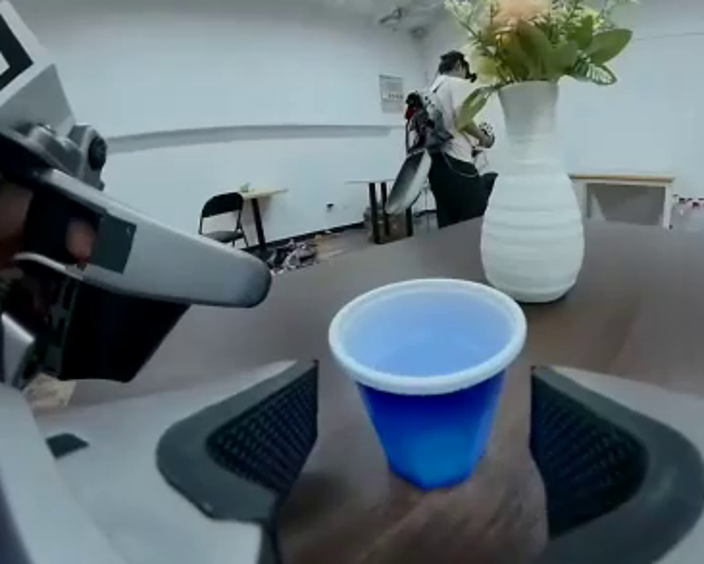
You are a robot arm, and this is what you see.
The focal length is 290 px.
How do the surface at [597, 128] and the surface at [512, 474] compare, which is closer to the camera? The surface at [512, 474].
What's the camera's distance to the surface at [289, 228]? Around 11.3 feet.
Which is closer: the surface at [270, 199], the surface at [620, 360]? The surface at [620, 360].
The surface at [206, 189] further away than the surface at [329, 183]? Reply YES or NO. NO.
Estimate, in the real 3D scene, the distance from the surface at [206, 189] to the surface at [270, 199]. Around 2.3 feet.
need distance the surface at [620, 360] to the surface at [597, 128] Around 10.6 feet.
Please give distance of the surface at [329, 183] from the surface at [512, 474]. Around 12.0 feet.
